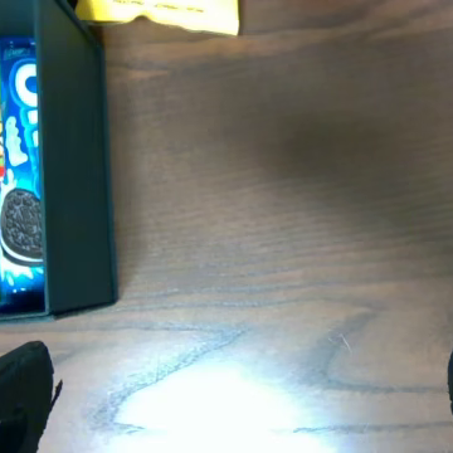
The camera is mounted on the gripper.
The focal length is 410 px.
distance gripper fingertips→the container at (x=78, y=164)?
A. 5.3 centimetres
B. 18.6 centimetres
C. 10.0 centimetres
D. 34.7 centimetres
B. 18.6 centimetres
